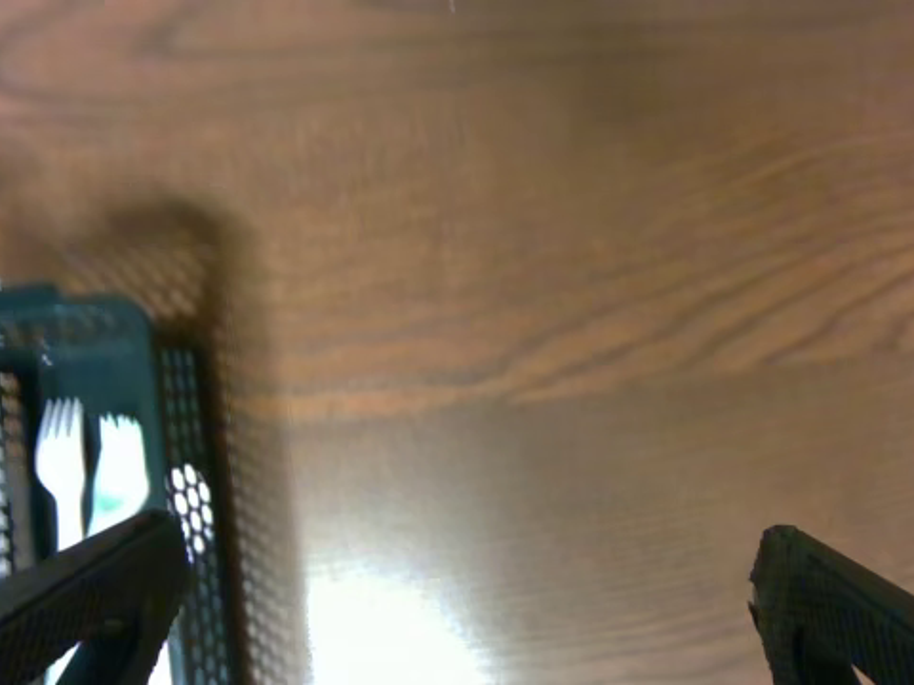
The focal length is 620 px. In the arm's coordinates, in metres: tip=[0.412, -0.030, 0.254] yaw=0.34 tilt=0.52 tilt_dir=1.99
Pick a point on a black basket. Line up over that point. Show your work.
Black basket: at (23, 345)
Spot straight below the gripper: (487, 441)
Offset right in the picture ≈ -0.252 m
Offset up in the picture ≈ 0.052 m
Picture right, in the arm's axes = (cos(yaw), sin(yaw)) = (cos(0.34), sin(0.34)) = (0.943, 0.333)
Picture up, in the arm's axes = (-sin(yaw), cos(yaw)) = (-0.333, 0.943)
Move = offset right · picture right + offset up · picture up = -0.252 · (0.943, 0.333) + 0.052 · (-0.333, 0.943) = (-0.255, -0.035) m
New position = tip + move = (0.412, -0.030) + (-0.255, -0.035) = (0.157, -0.065) m
Length of the move = √((-0.255)² + (-0.035)²) = 0.257 m
Already lined up (within 0.02 m)? 0.257 ≥ 0.02, so no
